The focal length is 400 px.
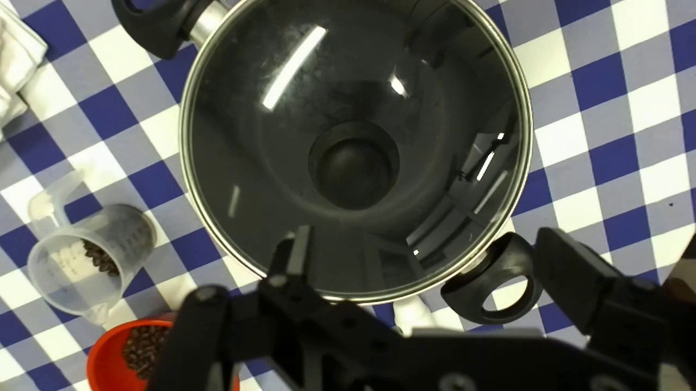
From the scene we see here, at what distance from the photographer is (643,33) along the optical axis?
1.167ft

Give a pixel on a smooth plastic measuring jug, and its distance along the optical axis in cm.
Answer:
(128,239), 38.7 cm

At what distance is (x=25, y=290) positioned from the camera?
18.42 inches

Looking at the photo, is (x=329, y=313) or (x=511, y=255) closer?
(x=329, y=313)

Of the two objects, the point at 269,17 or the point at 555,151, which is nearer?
the point at 269,17

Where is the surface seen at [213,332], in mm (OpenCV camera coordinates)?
(-32, 32, 94)

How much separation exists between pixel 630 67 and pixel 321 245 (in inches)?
13.06

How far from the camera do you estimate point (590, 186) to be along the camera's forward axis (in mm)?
406

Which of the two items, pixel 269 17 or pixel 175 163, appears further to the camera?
pixel 175 163

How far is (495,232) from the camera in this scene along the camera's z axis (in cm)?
30.2

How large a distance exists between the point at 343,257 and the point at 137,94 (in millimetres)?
256

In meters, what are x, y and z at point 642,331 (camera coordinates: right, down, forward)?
(0.066, 0.030, 0.090)

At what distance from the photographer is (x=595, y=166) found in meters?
0.399

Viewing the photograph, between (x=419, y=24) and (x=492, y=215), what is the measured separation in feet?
0.554

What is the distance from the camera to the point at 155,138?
40.4 centimetres

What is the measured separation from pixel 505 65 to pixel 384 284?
0.197m

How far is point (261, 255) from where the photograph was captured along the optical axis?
1.112ft

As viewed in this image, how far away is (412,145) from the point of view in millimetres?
383

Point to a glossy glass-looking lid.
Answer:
[354,163]
